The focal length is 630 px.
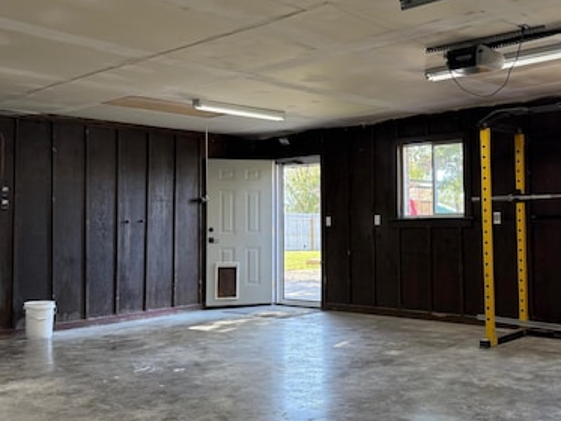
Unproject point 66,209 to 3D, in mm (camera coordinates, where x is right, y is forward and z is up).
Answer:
(-2669, 8278, 23)

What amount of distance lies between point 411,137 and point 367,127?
0.78 m

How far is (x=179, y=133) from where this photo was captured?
9.26m

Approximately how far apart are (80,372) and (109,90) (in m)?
2.73

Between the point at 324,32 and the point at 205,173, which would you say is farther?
the point at 205,173

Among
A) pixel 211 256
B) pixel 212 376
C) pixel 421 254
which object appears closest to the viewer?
pixel 212 376

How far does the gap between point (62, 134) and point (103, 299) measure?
2195 millimetres

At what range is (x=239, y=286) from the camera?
9.71 meters

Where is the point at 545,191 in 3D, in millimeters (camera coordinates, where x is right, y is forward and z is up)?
(3000, 6848, 210)

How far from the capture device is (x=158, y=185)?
9080 millimetres

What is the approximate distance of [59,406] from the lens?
15.4 ft

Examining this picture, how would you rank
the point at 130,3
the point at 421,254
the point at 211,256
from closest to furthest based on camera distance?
the point at 130,3
the point at 421,254
the point at 211,256

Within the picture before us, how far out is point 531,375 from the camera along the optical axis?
5035 millimetres

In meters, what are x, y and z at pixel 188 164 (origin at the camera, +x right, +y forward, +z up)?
(-1.33, 9.39, 0.68)

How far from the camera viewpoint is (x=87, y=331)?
7975 mm

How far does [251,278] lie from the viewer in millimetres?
9776

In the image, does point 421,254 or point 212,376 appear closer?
point 212,376

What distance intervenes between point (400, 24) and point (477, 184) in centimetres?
371

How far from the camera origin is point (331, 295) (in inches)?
360

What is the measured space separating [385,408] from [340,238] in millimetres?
4831

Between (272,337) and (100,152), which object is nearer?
(272,337)

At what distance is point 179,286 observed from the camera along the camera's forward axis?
9.29 metres

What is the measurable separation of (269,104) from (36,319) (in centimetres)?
357
